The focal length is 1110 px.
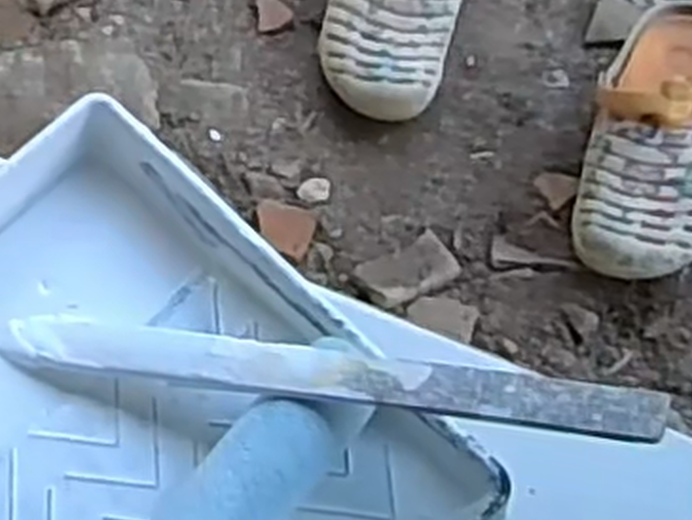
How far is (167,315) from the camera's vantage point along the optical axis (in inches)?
27.37

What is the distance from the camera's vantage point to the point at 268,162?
0.901 metres

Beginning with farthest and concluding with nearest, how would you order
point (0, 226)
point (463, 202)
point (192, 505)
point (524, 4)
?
point (524, 4)
point (463, 202)
point (0, 226)
point (192, 505)

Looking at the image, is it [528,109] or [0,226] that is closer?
[0,226]

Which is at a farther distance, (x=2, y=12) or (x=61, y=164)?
(x=2, y=12)

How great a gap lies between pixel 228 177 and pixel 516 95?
0.242 metres

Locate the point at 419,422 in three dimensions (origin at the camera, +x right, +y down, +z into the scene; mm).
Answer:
(41, 93, 649)

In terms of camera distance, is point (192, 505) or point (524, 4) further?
point (524, 4)

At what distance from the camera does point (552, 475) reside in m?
0.697

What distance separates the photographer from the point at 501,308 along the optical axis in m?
0.871

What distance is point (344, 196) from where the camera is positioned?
2.950ft

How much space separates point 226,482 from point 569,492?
0.221 m

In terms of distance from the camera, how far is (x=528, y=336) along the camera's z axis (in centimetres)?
86.6

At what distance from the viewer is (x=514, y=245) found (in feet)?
2.917

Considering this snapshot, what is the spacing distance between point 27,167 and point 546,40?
1.575 feet

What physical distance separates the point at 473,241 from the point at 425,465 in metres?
0.275

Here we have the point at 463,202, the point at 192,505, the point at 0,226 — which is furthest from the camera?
the point at 463,202

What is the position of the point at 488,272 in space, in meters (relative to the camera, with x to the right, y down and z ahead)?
(0.104, 0.011, 0.881)

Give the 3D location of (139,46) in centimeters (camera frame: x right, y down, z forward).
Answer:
(-17.3, -17.8, 93.0)

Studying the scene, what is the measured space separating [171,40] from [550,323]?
382 mm

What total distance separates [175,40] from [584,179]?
1.131ft

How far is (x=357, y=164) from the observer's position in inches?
35.94

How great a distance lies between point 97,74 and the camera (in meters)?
0.905
